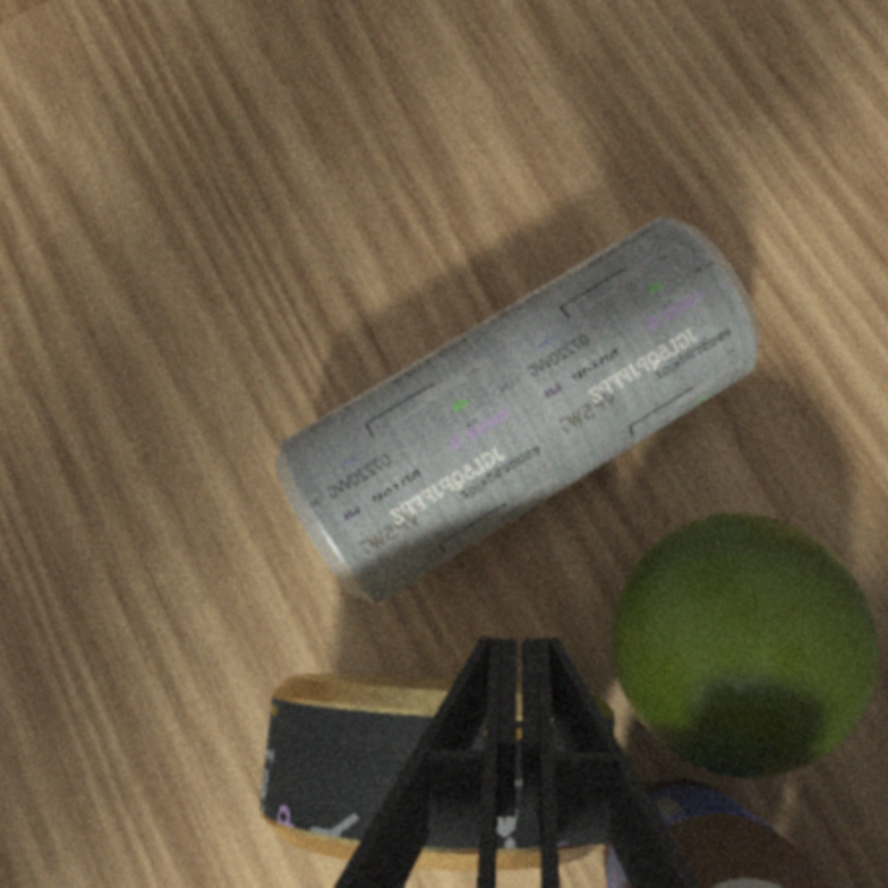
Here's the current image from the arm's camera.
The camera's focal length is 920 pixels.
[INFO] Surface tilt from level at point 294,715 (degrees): 46°
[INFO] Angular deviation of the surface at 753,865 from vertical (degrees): 25°
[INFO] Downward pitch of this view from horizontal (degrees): 76°
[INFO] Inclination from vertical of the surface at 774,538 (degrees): 40°
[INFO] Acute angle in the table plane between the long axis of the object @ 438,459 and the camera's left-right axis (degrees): 31°
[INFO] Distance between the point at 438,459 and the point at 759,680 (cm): 9.3 centimeters
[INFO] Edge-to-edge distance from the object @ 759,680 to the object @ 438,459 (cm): 2.6 centimeters
